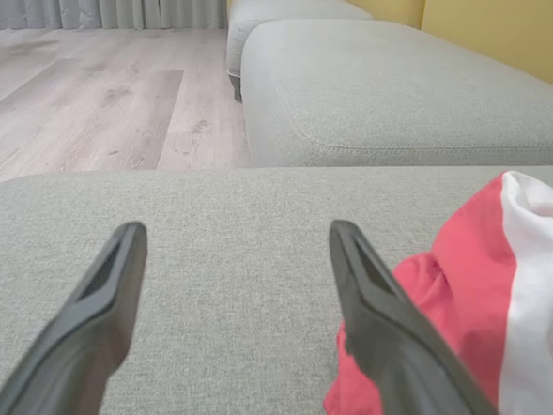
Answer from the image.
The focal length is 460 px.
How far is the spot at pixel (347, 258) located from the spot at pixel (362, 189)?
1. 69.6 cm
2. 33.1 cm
2
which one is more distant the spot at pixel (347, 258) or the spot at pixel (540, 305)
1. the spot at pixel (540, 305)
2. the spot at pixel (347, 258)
1
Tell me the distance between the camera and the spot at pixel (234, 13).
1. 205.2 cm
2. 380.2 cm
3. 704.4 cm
1
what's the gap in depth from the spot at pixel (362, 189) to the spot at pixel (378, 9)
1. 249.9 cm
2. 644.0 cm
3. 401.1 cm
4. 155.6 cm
4
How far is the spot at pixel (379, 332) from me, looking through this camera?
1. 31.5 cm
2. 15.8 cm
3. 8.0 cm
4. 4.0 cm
3
